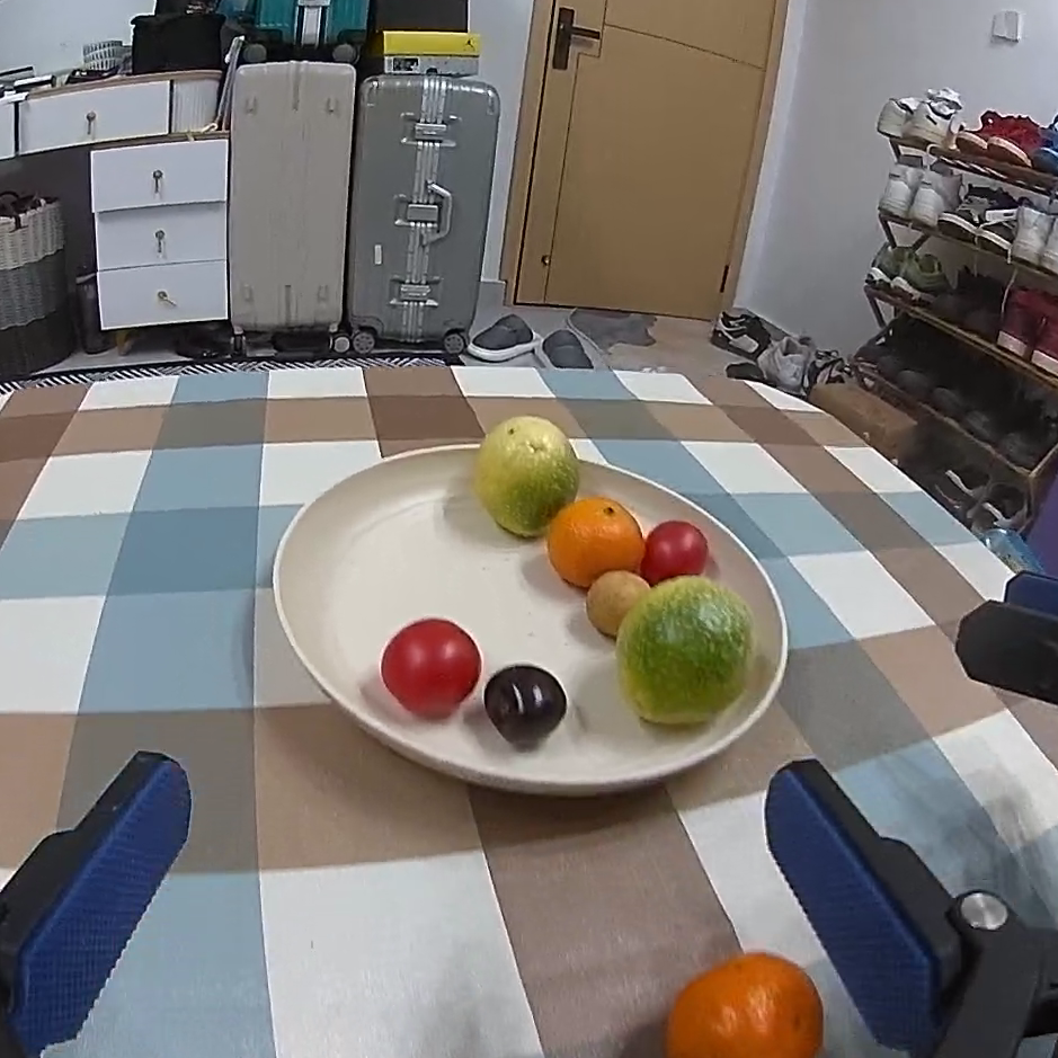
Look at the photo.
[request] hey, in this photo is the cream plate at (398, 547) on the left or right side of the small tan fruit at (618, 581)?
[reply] left
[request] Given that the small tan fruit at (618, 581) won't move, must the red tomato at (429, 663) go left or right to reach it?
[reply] right
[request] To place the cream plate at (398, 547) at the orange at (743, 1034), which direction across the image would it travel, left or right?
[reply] right
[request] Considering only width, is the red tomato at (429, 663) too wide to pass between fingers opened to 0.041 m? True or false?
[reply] false
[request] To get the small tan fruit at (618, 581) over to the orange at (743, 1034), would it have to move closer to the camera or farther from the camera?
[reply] closer
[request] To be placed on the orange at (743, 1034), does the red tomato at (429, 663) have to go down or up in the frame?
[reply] down
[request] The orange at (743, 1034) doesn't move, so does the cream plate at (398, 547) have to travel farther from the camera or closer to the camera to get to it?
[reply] closer
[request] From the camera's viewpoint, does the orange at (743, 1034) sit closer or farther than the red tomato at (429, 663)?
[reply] closer
